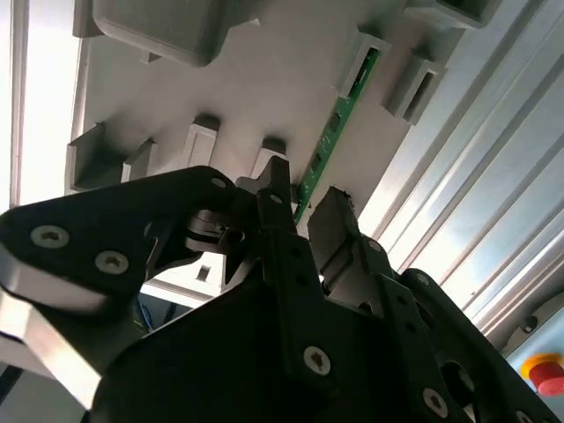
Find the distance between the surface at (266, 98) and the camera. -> 22.4 cm
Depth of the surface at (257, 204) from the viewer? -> 11.5 cm
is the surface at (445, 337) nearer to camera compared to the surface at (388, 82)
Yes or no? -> Yes
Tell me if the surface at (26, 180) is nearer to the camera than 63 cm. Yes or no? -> Yes
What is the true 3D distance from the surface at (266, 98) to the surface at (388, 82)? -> 7.7 cm
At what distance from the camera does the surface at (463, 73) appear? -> 22.1 cm
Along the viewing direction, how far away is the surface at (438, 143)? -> 24.6 cm
